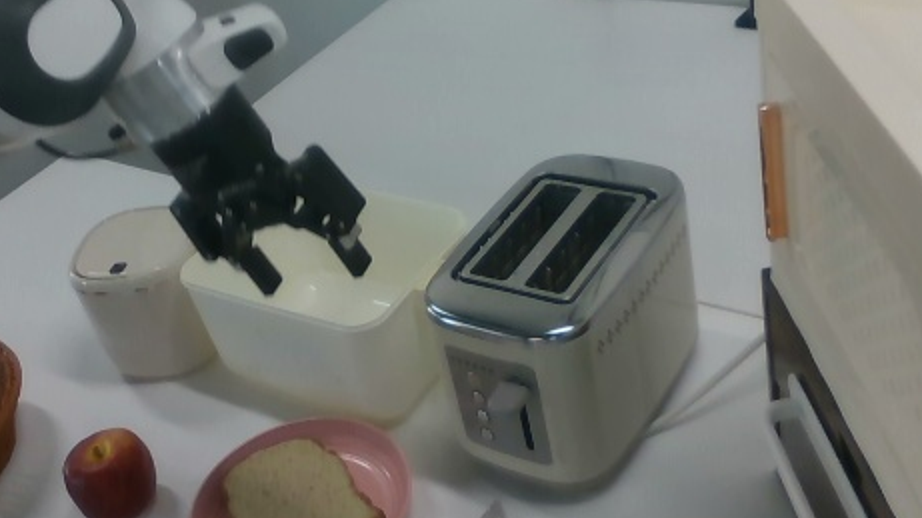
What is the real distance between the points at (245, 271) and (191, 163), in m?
0.129
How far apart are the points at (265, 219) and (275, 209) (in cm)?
2.4
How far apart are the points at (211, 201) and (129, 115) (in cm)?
10.7
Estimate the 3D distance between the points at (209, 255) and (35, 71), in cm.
26.5
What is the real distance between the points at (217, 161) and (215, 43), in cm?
8.0
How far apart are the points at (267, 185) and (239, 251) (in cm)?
8.2
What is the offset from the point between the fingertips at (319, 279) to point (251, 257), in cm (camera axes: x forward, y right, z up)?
1.2, -5.2, 1.6
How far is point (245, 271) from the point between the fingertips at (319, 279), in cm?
5.8
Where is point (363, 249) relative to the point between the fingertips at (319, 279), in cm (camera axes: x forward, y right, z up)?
-4.2, 3.3, 2.4
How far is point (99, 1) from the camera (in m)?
0.730
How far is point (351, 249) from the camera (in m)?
0.864
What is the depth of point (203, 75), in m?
0.797
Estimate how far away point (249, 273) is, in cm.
92.2
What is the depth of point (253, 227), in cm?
88.3
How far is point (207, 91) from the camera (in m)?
0.802
